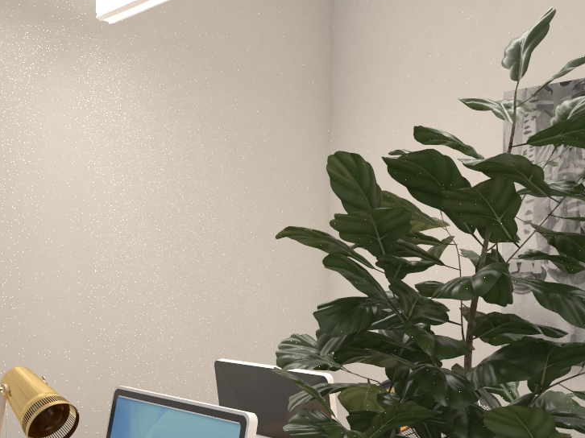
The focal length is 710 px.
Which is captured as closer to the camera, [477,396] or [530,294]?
[477,396]

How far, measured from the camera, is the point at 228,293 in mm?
3396

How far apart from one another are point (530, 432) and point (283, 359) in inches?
12.9

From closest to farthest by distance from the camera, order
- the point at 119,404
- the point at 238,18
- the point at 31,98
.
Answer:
1. the point at 119,404
2. the point at 31,98
3. the point at 238,18

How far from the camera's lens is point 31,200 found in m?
2.75

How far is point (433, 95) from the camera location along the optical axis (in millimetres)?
3489

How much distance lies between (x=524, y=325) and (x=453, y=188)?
6.4 inches

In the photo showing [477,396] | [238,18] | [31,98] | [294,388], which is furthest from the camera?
[238,18]

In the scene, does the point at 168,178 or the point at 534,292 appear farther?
the point at 168,178

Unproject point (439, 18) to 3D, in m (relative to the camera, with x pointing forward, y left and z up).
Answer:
(3.49, -0.72, 0.98)

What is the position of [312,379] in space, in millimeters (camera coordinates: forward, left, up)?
(1943, -54, -441)

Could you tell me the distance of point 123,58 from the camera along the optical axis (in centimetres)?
306

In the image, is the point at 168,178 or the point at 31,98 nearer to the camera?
the point at 31,98

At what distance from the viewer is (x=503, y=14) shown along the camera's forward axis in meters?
3.25

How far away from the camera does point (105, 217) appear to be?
296 centimetres

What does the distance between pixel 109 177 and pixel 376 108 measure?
1.46 metres

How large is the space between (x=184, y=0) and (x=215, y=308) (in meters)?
1.40

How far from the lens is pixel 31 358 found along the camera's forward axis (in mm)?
2715

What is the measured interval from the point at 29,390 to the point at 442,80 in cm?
244

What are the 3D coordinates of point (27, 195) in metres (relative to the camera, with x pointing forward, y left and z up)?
(2.74, 0.99, 0.09)

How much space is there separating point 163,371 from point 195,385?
188 millimetres

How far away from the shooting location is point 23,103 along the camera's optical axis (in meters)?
2.75

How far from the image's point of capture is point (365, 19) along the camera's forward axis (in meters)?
3.83
